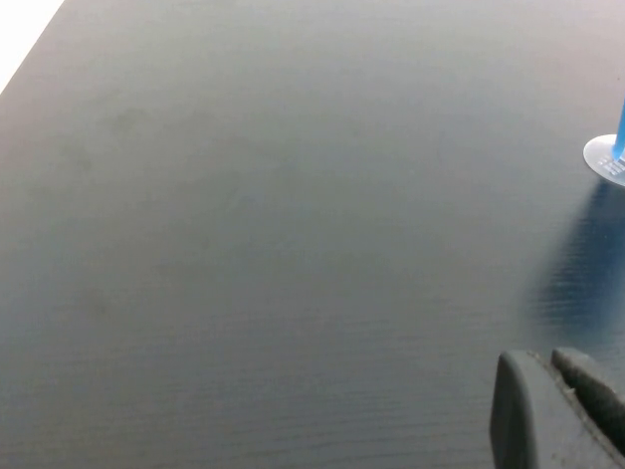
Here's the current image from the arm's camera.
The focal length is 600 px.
- Which of these two is further from the camera: the spot at pixel [415, 105], the spot at pixel [153, 221]? Use a full sentence.
- Looking at the spot at pixel [415, 105] and the spot at pixel [153, 221], the one further back is the spot at pixel [415, 105].
- Check whether the spot at pixel [400, 354] lies at a greater depth than the spot at pixel [48, 247]. Answer yes or no.
- No
- What's the z-distance of the spot at pixel [489, 248] from the camera? (Unit: centimetres) Use a full sentence.
- Looking through the camera, the spot at pixel [489, 248] is about 25.8 centimetres away.
